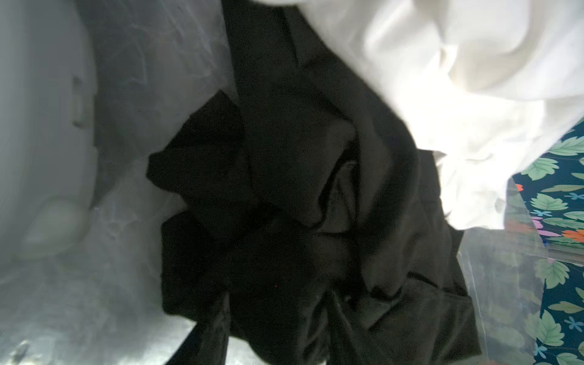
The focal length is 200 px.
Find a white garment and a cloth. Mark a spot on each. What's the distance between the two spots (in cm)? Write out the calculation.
White garment: pixel (475, 67), depth ≈ 8.3 cm
Cloth: pixel (313, 230), depth ≈ 8.9 cm
Offset in the image plane ≈ 9.1 cm
Depth offset = 8.9 - 8.3 = 0.6 cm
Total distance = sqrt(offset in the image plane^2 + depth offset^2) = sqrt(9.1^2 + 0.6^2) = 9.1 cm
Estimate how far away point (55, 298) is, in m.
0.077
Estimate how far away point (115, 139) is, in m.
0.085
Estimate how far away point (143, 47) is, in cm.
9.0
